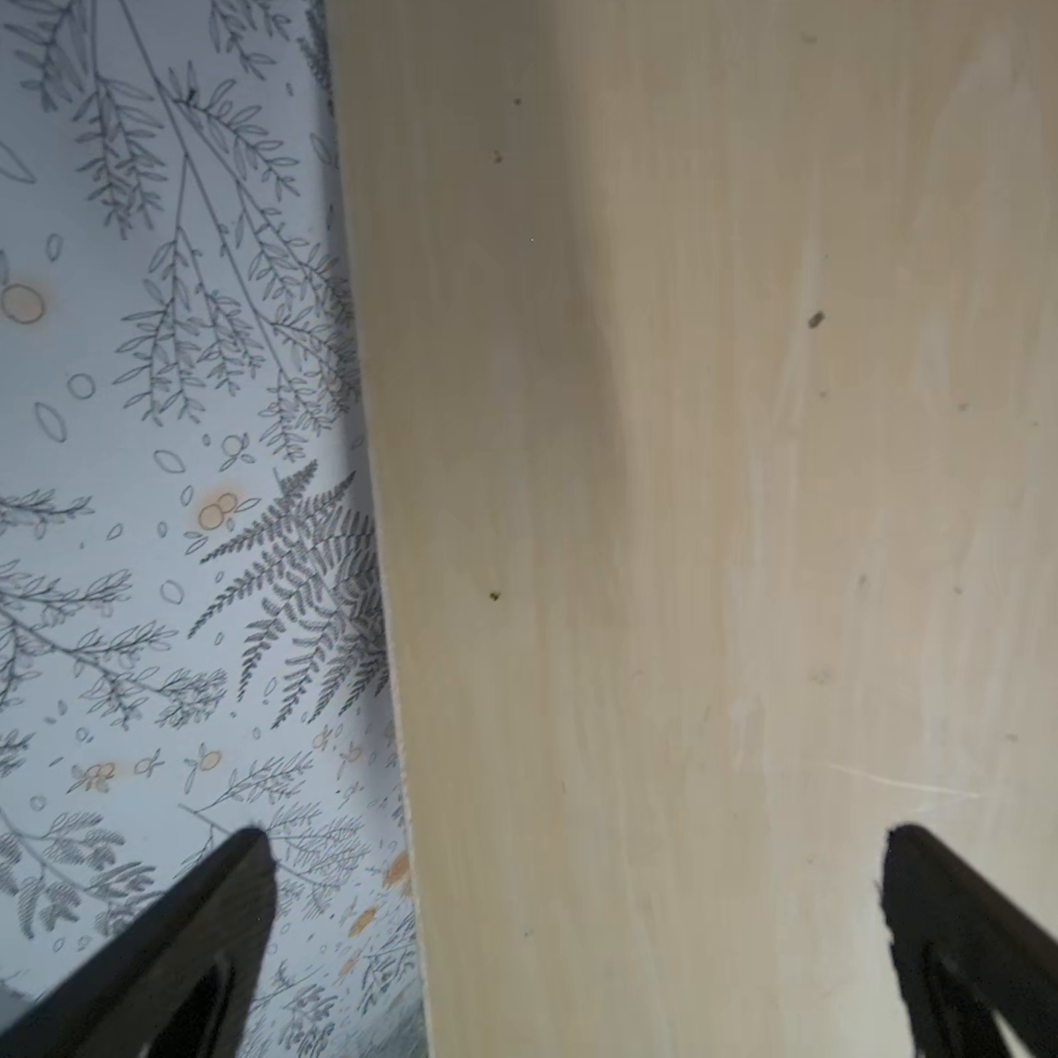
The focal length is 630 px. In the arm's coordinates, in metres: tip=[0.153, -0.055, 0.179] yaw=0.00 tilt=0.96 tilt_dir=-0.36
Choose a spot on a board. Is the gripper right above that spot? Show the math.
Board: at (907, 327)
Spot straight below the gripper: (83, 431)
Error right in the image ≈ 0.126 m
Error up in the image ≈ 0.027 m
Image right, in the arm's axes = (cos(yaw), sin(yaw)) = (cos(0.00), sin(0.00)) = (1.000, 0.000)
Image up, in the arm's axes = (-sin(yaw), cos(yaw)) = (0.000, 1.000)
Move = error right * image right + error up * image up = 0.126 * (1.000, 0.000) + 0.027 * (0.000, 1.000) = (0.126, 0.027) m
New position = tip + move = (0.153, -0.055) + (0.126, 0.027) = (0.279, -0.028) m
Length of the move = sqrt(0.126^2 + 0.027^2) = 0.129 m
Lined up (within 0.02 m)? 0.129 >= 0.02, so no
